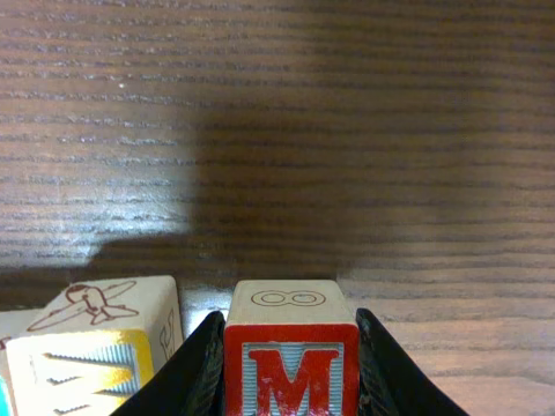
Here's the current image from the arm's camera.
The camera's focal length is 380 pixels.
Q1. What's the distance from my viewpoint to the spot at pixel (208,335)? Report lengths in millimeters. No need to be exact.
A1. Approx. 79 mm.

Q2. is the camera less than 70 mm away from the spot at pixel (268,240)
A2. No.

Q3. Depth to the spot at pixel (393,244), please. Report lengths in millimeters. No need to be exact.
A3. Approx. 113 mm.

